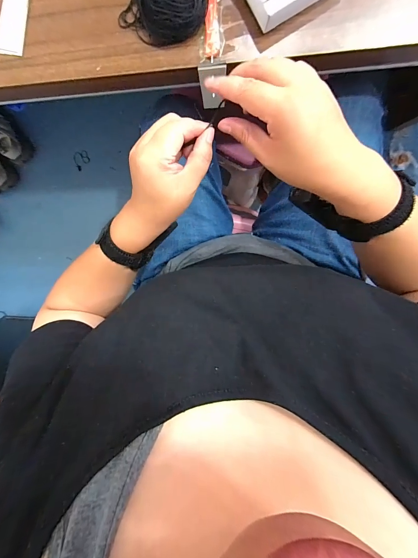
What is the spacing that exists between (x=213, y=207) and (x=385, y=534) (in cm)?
42.2

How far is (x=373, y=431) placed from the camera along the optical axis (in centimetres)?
19.4

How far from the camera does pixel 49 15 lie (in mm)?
272

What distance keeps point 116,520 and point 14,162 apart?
48.64 inches

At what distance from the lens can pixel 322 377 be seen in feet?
0.710

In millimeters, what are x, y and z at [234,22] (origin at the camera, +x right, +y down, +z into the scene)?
(28, -297, 276)

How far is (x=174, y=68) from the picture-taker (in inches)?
11.37

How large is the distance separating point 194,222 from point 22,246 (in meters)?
1.024

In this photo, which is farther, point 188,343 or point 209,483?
point 188,343

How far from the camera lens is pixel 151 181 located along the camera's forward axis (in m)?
0.233

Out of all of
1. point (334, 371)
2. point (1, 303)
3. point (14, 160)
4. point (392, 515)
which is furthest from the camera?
point (1, 303)

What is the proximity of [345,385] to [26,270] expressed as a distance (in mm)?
1316

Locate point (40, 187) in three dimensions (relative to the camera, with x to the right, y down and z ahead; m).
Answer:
(-0.714, -0.396, 1.046)

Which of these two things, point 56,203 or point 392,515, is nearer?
point 392,515

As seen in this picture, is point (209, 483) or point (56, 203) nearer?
point (209, 483)

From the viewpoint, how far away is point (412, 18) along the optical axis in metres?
0.277

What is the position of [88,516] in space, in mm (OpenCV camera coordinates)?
(-67, 123, 167)

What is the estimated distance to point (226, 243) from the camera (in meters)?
0.431

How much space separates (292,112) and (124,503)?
26.6 centimetres

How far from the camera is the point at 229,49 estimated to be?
283mm

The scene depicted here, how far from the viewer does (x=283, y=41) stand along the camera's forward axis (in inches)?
11.05

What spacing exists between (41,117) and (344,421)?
122.7 cm

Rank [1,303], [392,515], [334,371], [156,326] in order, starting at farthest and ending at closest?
1. [1,303]
2. [156,326]
3. [334,371]
4. [392,515]
